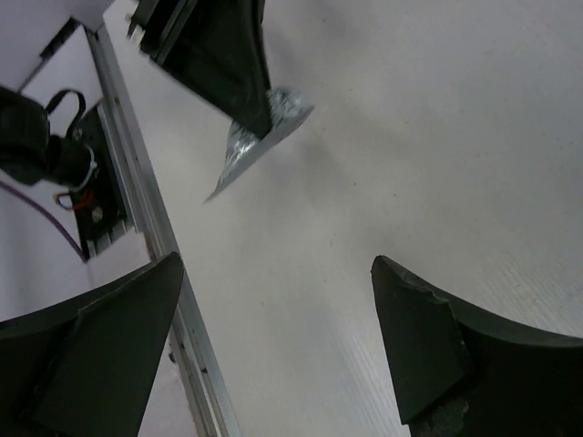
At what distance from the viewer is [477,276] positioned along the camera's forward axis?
258mm

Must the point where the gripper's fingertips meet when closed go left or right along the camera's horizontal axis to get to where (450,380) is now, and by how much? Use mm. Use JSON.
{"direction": "right", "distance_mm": 41}

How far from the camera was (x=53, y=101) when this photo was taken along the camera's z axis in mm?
574

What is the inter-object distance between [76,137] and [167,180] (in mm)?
217

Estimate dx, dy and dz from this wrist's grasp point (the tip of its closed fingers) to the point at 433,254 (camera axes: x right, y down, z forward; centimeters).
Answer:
(11.6, 0.7, 12.6)

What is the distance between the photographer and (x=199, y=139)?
422mm

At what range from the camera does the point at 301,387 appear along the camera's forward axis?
0.30 m

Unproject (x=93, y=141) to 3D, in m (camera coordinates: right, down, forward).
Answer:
(-0.288, -0.120, 0.514)

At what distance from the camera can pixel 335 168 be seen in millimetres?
331

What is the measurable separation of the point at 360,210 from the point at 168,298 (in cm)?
21.0

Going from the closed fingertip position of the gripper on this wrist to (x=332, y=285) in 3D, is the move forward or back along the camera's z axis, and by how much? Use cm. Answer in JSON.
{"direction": "forward", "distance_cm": 15.8}

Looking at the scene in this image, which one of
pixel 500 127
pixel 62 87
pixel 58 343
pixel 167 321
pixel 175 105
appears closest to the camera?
pixel 58 343

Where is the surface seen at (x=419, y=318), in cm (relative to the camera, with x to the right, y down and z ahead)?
(3.5, 2.6, 9.7)

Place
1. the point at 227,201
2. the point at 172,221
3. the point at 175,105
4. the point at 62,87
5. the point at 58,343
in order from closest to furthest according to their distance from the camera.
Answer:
the point at 58,343, the point at 227,201, the point at 172,221, the point at 175,105, the point at 62,87

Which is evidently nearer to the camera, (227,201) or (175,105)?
(227,201)

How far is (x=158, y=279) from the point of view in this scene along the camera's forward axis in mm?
124

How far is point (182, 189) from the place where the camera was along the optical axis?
415 millimetres

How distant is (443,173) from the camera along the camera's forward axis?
28.5 cm

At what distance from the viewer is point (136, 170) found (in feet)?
1.53

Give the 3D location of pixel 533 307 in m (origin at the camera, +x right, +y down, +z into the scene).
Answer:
(0.164, 0.056, 0.239)

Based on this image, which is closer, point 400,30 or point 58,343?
point 58,343

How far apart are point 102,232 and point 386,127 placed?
1.236ft

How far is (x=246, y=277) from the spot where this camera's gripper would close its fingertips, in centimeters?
20.6

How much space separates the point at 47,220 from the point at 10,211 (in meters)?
0.12

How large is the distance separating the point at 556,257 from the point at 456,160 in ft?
0.32

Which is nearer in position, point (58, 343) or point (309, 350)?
point (58, 343)

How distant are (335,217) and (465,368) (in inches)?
9.88
